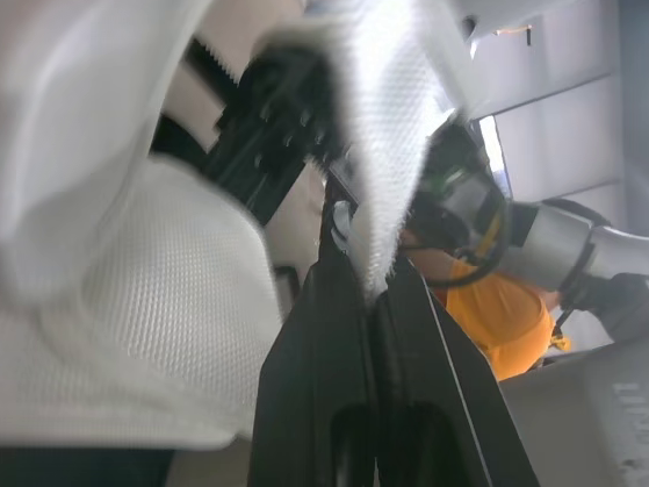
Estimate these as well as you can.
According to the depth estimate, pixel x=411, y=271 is 0.074 meters from the camera.
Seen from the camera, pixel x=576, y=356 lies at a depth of 0.321 meters.
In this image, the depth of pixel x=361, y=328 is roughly 0.067 meters.
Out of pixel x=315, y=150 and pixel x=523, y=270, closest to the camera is pixel x=315, y=150.
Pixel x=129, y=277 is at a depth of 0.101 meters.
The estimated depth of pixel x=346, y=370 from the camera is 0.061 meters.
